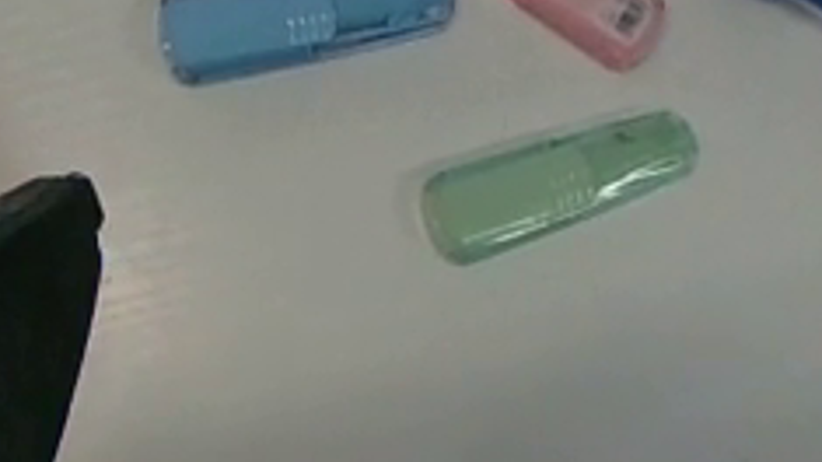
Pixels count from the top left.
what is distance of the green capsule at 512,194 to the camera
39.5 centimetres.
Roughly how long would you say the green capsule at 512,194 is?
8.7 centimetres.
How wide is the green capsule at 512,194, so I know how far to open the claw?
2.5 centimetres.
